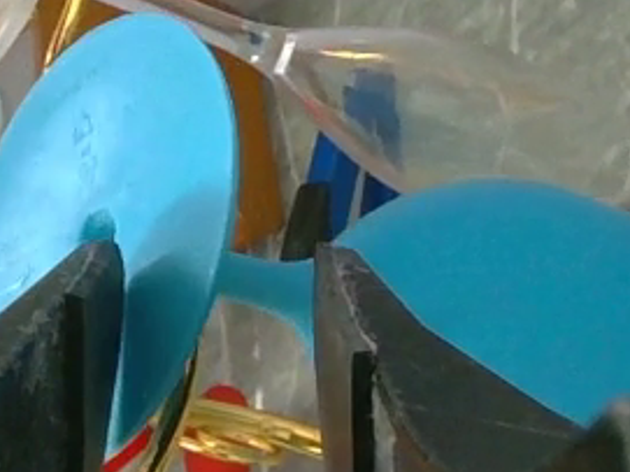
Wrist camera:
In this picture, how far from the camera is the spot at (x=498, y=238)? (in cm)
21 cm
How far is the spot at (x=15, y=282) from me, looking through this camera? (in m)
0.17 m
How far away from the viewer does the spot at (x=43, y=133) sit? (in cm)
18 cm
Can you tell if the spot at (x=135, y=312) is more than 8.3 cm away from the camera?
yes
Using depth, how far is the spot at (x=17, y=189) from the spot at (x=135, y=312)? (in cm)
5 cm
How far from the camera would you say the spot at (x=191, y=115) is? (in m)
0.15 m
